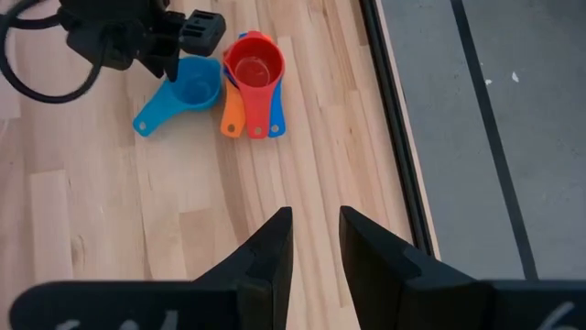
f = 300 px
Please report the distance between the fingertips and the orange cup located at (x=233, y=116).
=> About 31.5 cm straight-line.
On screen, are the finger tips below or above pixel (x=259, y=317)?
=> The finger tips appear above pixel (x=259, y=317) in the 2D image.
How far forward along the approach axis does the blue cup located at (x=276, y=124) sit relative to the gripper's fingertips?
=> 30.8 cm.
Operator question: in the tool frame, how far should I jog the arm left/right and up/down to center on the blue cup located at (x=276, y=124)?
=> Aligning the claw with the blue cup located at (x=276, y=124) in the tool frame takes 3.1 cm to the left and 3.3 cm down.
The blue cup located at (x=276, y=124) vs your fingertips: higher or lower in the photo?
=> In the photo, the blue cup located at (x=276, y=124) appears higher than the fingertips.
